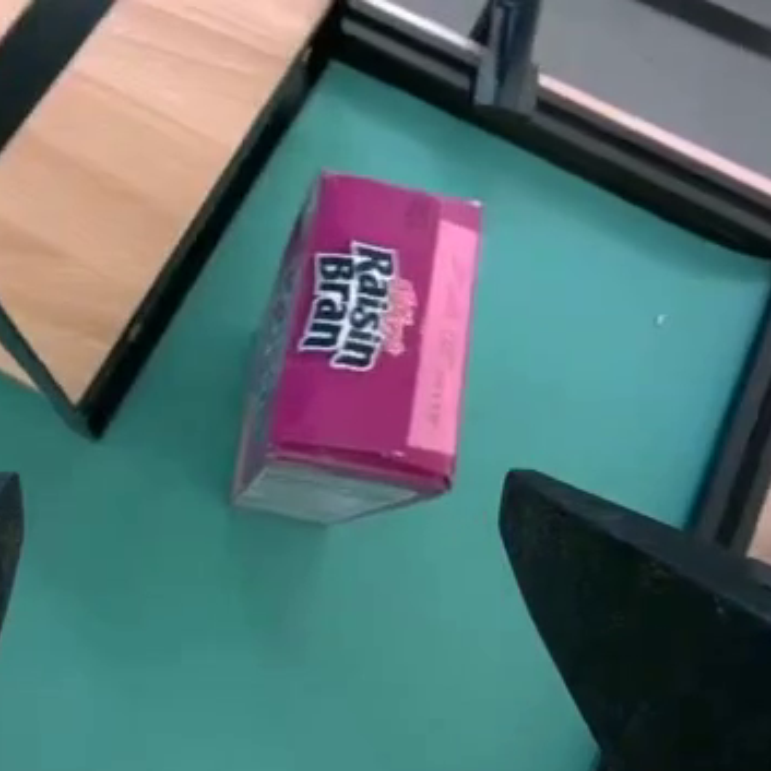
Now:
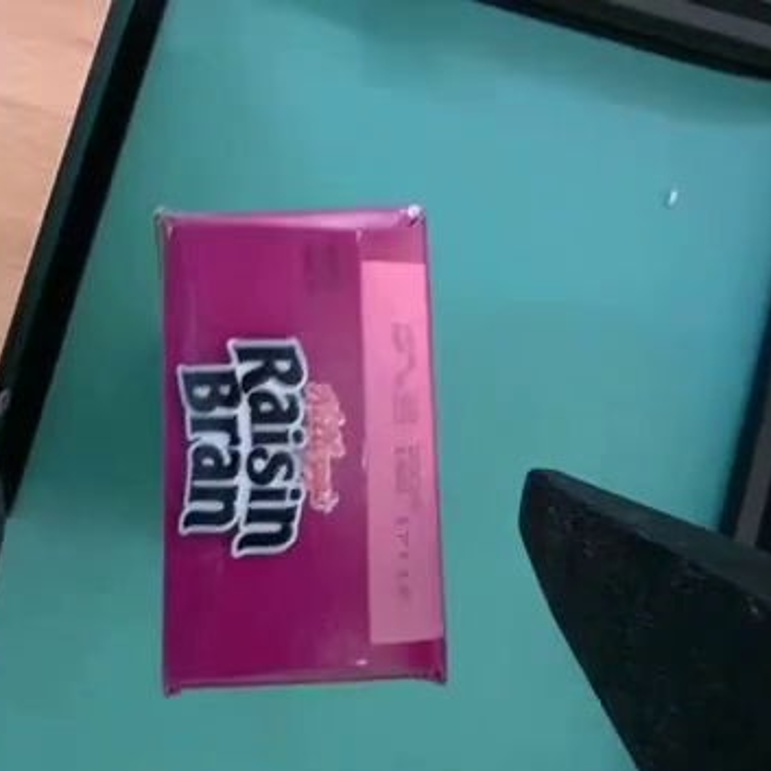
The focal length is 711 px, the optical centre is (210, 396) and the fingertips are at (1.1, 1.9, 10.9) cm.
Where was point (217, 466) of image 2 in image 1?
[331, 311]
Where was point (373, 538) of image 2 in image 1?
[420, 377]
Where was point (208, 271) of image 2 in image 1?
[346, 203]
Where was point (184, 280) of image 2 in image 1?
[330, 205]
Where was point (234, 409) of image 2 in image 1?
[349, 281]
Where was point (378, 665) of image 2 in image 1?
[409, 459]
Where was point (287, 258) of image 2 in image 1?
[397, 205]
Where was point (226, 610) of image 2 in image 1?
[321, 399]
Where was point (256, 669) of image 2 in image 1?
[332, 440]
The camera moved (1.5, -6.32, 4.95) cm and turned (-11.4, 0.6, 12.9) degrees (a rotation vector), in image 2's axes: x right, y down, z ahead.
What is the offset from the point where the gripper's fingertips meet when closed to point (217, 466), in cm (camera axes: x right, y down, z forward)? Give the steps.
Match in image 1: (331, 311)
Lens distortion: small
Corrected for the turn = (331, 311) rotated by (11.4, -0.6, -12.9) degrees = (290, 138)
Disparity in y = 138 - 466 = -328 px
Pixels from centre = 138 - 396 = -258 px
Depth = (focal length * move down - pixels from centre * move ahead) / disparity = (711 * (-6.32) - (-258) * 4.95) / (-328) = (-4493.52 - (-1277.1)) / (-328) = -3216.42 / (-328) = 9.8 cm
Right of the camera = (x - centre x) * depth / focal length = (217 - 210) * 9.8 / 711 = 0.1 cm
Down from the camera = (y - centre y) * depth / focal length = (466 - 396) * 9.8 / 711 = 1.0 cm
Offset = (right, down, depth) - fingertips = (0.1, 1.0, 9.8) - (1.1, 1.9, 10.9) = (-1.0, -0.9, -1.1) cm
Between the fingers? maybe
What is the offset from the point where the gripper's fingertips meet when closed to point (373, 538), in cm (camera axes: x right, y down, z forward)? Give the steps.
Match in image 1: (420, 377)
Lens distortion: small
Corrected for the turn = (420, 377) rotated by (11.4, -0.6, -12.9) degrees = (393, 187)
Disparity in y = 187 - 538 = -351 px
Pixels from centre = 187 - 396 = -209 px
Depth = (focal length * move down - pixels from centre * move ahead) / disparity = (711 * (-6.32) - (-209) * 4.95) / (-351) = (-4493.52 - (-1034.55)) / (-351) = -3458.97 / (-351) = 9.9 cm
Right of the camera = (x - centre x) * depth / focal length = (373 - 210) * 9.9 / 711 = 2.3 cm
Down from the camera = (y - centre y) * depth / focal length = (538 - 396) * 9.9 / 711 = 2.0 cm
Offset = (right, down, depth) - fingertips = (2.3, 2.0, 9.9) - (1.1, 1.9, 10.9) = (1.2, 0.1, -1.0) cm
Between the fingers? yes
